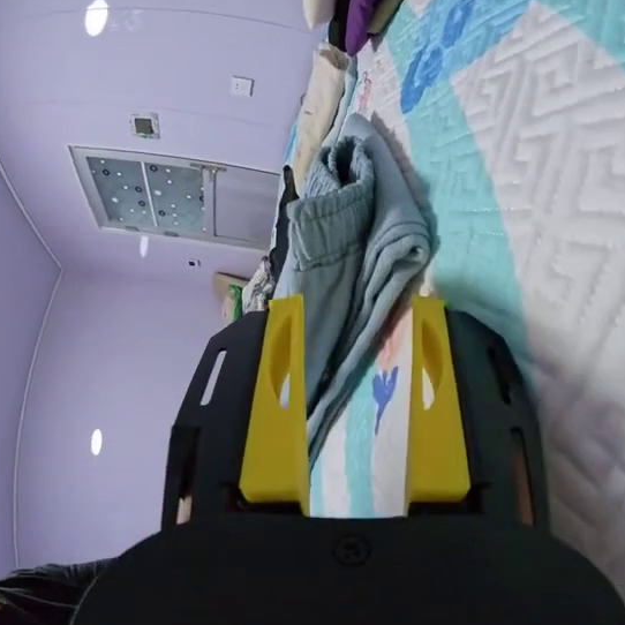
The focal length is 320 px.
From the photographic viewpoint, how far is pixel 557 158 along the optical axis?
8.5cm

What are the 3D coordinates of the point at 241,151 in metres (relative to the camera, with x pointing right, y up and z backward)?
(-0.394, 0.839, -1.600)

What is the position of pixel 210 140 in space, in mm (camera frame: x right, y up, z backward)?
(-552, 879, -1533)

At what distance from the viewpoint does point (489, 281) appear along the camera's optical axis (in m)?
0.117

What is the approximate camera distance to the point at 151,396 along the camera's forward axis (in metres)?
2.614

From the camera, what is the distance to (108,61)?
107.9 cm

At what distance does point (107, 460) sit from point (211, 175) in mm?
2387

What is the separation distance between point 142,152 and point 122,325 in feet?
5.637

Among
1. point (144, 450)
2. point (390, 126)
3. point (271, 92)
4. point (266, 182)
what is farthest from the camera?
point (144, 450)

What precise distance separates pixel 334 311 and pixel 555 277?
0.489 ft

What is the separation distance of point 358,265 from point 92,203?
2.446m

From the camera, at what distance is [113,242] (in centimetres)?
235.3

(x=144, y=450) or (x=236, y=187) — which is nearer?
(x=236, y=187)

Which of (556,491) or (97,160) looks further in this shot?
(97,160)

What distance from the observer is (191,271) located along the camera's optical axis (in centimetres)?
268.2

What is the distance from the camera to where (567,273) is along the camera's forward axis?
0.080 metres

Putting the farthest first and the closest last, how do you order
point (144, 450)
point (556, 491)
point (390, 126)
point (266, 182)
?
point (144, 450)
point (266, 182)
point (390, 126)
point (556, 491)

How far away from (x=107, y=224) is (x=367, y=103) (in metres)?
2.449

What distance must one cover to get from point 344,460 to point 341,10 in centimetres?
51.8

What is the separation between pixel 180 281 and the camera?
2.858 metres

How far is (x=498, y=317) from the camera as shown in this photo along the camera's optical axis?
109 mm

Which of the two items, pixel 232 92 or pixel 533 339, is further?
pixel 232 92

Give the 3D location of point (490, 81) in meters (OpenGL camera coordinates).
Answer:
(0.085, 0.117, -0.123)
